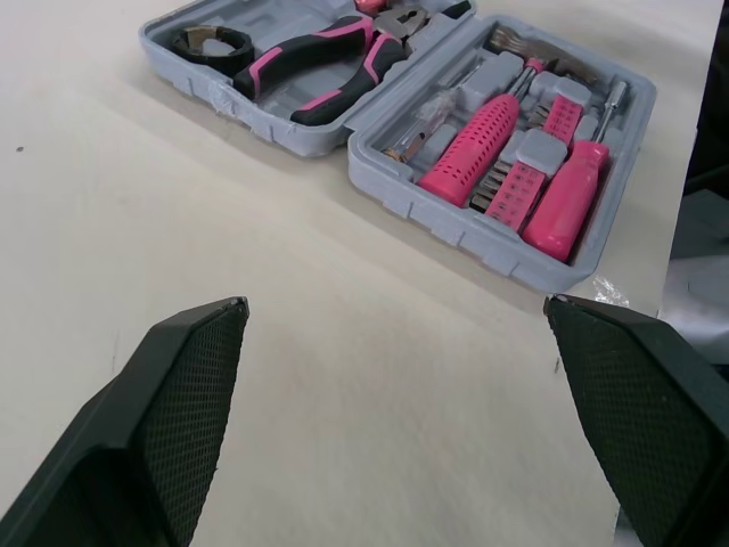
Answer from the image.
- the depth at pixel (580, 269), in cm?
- roughly 18 cm
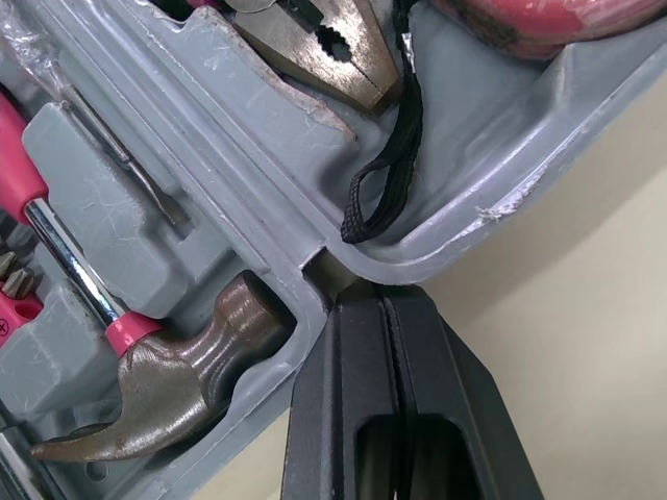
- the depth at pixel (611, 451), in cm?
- roughly 9 cm
